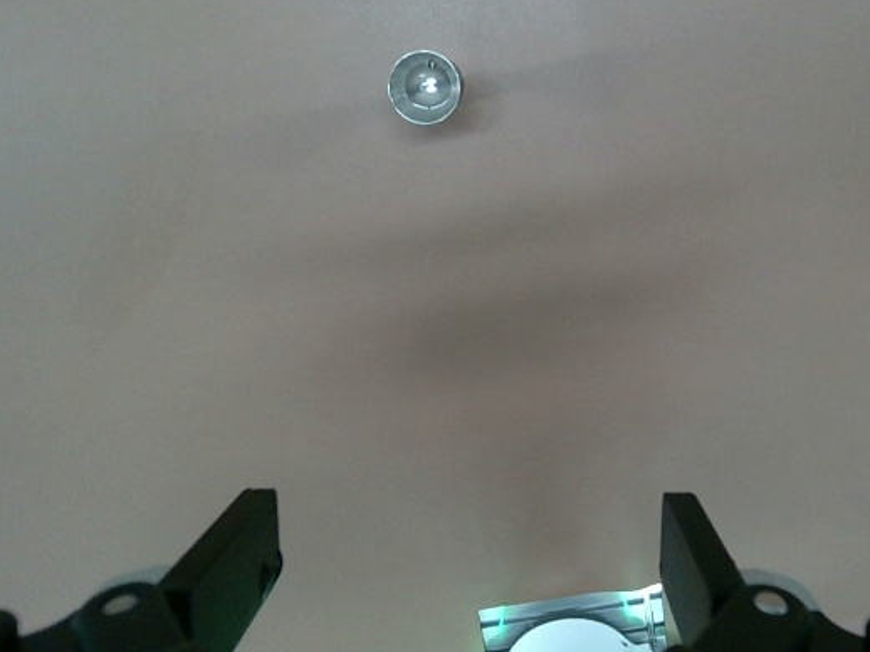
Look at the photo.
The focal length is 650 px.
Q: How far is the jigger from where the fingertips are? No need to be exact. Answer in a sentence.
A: The straight-line distance between the gripper tips and the jigger is 420 mm.
